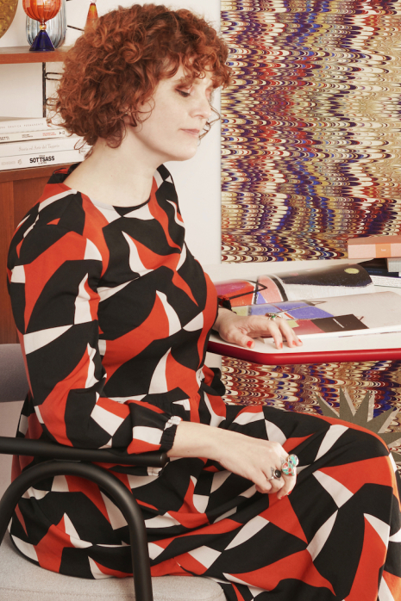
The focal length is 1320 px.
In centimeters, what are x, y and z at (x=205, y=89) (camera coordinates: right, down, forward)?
(1, -36, 225)

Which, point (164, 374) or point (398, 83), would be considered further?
point (398, 83)

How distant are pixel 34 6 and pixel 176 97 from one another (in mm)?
960

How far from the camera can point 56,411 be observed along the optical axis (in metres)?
2.05

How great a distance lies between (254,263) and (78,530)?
1685 mm

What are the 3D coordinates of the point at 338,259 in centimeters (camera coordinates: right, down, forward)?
(38, -11, 365)

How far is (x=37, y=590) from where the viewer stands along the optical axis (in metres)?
2.11

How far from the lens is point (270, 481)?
2.11 meters

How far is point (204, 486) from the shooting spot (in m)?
2.29

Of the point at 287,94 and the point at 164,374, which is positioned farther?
the point at 287,94

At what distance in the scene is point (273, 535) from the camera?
2.18 metres

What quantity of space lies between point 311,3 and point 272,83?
25 centimetres

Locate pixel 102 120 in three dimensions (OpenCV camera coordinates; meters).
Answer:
(-0.17, -0.30, 2.22)

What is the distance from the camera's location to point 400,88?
11.4ft

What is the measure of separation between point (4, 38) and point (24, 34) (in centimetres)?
6

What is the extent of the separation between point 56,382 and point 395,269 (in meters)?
0.91

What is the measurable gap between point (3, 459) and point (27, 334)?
1450 millimetres

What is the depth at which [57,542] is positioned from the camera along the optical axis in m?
2.17

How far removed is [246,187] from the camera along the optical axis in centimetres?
372

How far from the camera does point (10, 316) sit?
2.93m

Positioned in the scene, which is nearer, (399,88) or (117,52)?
(117,52)
